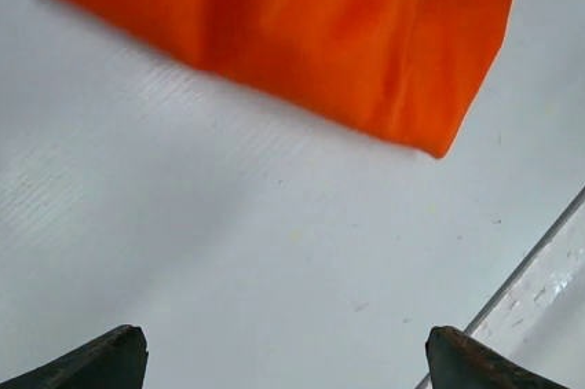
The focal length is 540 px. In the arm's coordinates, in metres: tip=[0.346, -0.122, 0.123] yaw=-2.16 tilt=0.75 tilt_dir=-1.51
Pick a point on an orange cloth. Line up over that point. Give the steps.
Orange cloth: at (377, 33)
Spot straight below the gripper: (139, 221)
Error right in the image: about 0.116 m
Error up in the image: about 0.070 m
Image right, in the arm's axes = (cos(yaw), sin(yaw)) = (cos(-2.16), sin(-2.16)) = (-0.556, -0.831)
Image up, in the arm's axes = (-sin(yaw), cos(yaw)) = (0.831, -0.556)
Move = error right * image right + error up * image up = 0.116 * (-0.556, -0.831) + 0.070 * (0.831, -0.556) = (-0.006, -0.135) m
New position = tip + move = (0.346, -0.122) + (-0.006, -0.135) = (0.340, -0.257) m
Length of the move = sqrt((-0.006)^2 + (-0.135)^2) = 0.135 m
Lined up to begin with (within 0.02 m)? 0.135 >= 0.02, so no
